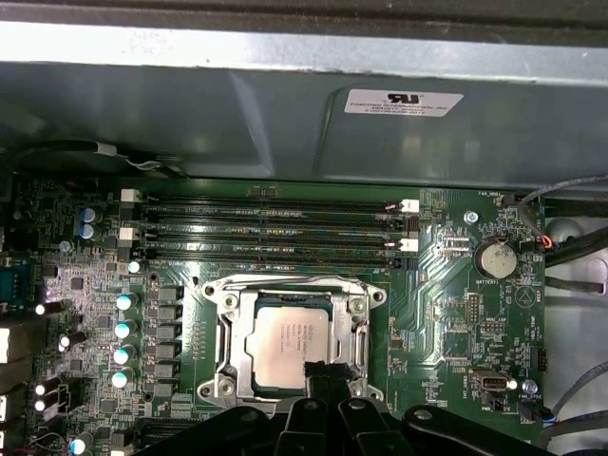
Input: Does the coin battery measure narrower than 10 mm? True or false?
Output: False.
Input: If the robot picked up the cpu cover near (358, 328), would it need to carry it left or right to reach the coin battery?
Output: right
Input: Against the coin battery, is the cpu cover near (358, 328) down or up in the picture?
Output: down
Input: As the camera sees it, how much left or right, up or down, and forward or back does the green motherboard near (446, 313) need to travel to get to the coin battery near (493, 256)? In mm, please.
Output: 24 right, then 32 up, then 4 back
